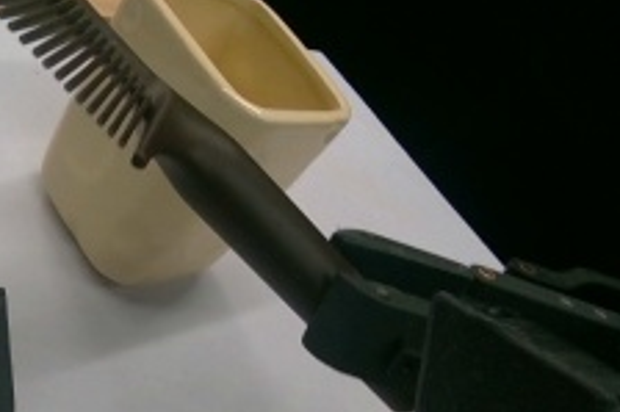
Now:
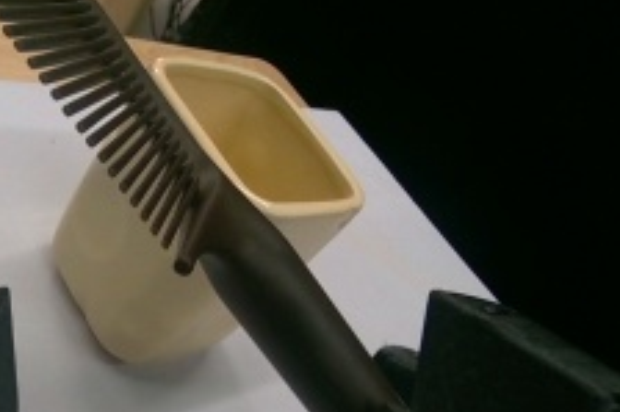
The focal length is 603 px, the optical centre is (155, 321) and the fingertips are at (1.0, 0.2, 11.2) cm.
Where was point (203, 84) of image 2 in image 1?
out of view
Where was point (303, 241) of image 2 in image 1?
[288, 150]
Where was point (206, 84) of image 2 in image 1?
out of view
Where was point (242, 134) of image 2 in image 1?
[228, 51]
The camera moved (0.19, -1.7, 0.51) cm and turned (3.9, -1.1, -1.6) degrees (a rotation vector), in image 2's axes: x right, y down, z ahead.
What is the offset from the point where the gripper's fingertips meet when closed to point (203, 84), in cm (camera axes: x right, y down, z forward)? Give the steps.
In image 1: out of view, so can't triangulate
Depth by eye ≈ 25.4 cm
Right of the camera = (x - centre x) * depth / focal length = (203 - 155) * 25.4 / 603 = 2.0 cm
Down from the camera = (y - centre y) * depth / focal length = (84 - 321) * 25.4 / 603 = -10.0 cm
From the fingertips = (right, down, depth) - fingertips = (2.0, -10.0, 25.4) - (1.0, 0.2, 11.2) = (1.0, -10.2, 14.2) cm
Between the fingers? no
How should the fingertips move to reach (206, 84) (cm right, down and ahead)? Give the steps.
In image 1: out of view, so can't triangulate
Depth by eye ≈ 25.5 cm
Right of the camera = (x - centre x) * depth / focal length = (206 - 155) * 25.5 / 603 = 2.2 cm
Down from the camera = (y - centre y) * depth / focal length = (84 - 321) * 25.5 / 603 = -10.0 cm
From the fingertips = (right, down, depth) - fingertips = (2.2, -10.0, 25.5) - (1.0, 0.2, 11.2) = (1.2, -10.2, 14.3) cm
Between the fingers? no
